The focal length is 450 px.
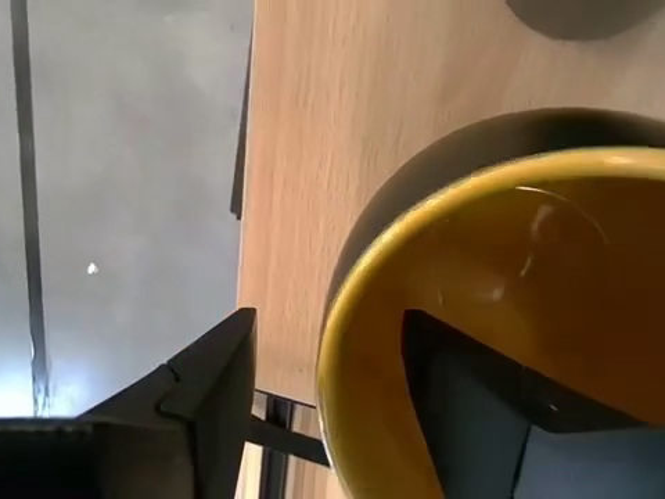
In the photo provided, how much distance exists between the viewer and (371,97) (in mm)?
174

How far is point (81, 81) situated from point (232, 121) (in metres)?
0.552

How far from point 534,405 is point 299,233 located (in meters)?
0.139

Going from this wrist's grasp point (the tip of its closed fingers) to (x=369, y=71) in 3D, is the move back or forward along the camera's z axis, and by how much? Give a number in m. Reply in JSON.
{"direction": "forward", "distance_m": 0.062}

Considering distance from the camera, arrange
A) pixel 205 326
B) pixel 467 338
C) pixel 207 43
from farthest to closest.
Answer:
pixel 205 326
pixel 207 43
pixel 467 338

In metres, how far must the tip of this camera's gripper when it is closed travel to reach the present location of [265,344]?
0.108

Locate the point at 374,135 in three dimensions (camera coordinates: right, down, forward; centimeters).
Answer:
(1.6, -4.4, 17.7)

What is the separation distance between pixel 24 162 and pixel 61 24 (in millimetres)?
494

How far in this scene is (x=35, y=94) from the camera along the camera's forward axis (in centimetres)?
141.9

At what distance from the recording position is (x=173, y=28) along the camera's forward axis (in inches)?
48.63

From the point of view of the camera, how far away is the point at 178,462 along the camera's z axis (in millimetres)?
54

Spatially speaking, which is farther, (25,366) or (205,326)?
(25,366)

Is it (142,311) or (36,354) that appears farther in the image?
(36,354)

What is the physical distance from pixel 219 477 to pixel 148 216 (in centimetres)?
144.5

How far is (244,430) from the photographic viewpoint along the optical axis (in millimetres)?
91

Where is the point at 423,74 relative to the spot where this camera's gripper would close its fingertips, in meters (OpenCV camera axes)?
(0.032, -0.084, 0.058)

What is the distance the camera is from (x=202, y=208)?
133.5cm

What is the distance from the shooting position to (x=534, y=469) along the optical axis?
5.9cm

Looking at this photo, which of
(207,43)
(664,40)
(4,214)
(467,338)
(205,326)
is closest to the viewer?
(467,338)

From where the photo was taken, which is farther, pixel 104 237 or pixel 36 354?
pixel 36 354

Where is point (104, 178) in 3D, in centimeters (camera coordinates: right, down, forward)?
(-74.7, -23.4, 141.1)

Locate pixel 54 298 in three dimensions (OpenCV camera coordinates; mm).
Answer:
(-1040, 184, 1592)

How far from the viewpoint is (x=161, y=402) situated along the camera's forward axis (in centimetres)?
6.1

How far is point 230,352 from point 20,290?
6.449 feet

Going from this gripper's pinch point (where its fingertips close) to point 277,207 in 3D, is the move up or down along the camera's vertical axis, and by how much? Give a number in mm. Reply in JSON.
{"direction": "up", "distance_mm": 38}

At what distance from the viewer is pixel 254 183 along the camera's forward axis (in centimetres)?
19.3

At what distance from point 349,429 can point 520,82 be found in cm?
13.1
